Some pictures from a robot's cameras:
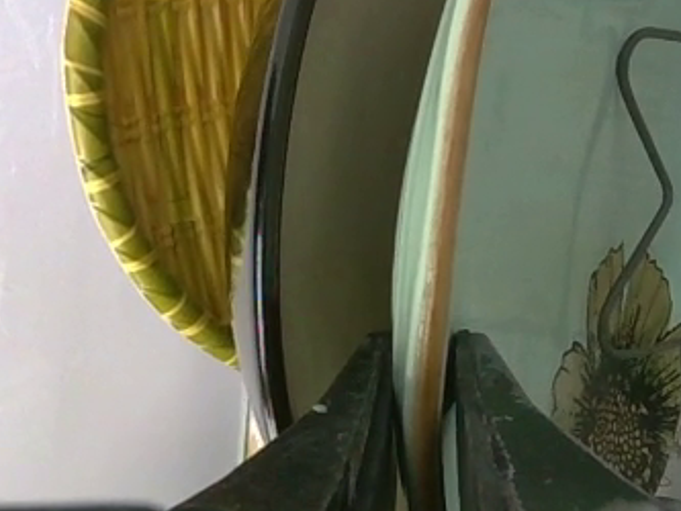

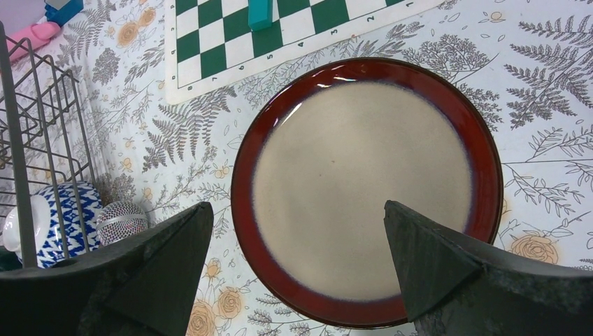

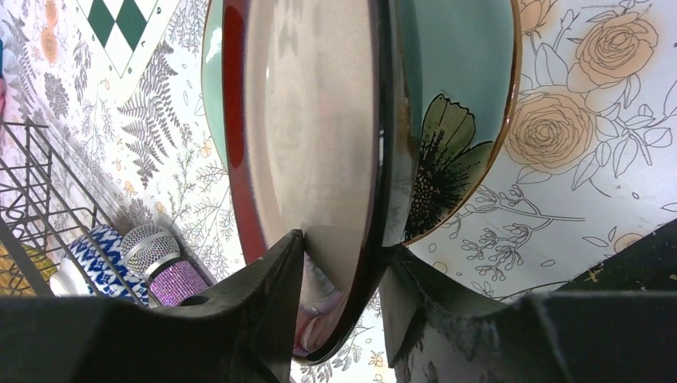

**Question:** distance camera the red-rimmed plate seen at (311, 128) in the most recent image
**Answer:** Somewhere near 0.138 metres.

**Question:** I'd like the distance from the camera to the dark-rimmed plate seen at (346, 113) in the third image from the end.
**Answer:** Estimated at 0.144 metres.

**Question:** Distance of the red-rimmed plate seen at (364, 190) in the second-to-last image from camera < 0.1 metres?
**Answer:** No.

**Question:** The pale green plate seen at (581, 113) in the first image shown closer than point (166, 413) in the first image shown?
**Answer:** Yes.

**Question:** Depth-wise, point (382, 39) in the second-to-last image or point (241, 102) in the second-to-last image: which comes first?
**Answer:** It's point (382, 39) in the second-to-last image.

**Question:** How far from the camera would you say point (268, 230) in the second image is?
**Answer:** That's 0.259 metres.

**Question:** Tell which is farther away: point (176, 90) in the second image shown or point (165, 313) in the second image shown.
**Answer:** Point (176, 90) in the second image shown is more distant.

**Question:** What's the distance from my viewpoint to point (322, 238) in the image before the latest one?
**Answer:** It's roughly 0.244 metres from the lens.

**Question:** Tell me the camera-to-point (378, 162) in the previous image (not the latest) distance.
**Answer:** Somewhere near 0.239 metres.

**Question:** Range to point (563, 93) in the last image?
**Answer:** 0.159 metres from the camera.

